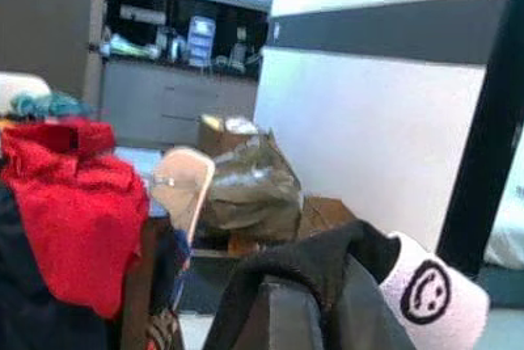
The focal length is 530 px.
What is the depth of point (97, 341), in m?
0.751
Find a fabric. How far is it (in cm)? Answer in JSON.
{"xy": [81, 198], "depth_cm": 70.1}
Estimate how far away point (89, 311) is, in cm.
72.7
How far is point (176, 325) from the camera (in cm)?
94.0
